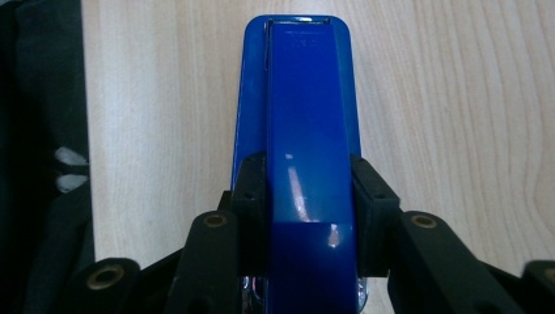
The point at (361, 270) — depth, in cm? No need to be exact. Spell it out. eight centimetres
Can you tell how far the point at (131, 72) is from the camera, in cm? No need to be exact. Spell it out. sixteen centimetres
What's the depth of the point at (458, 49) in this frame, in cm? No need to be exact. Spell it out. fifteen centimetres
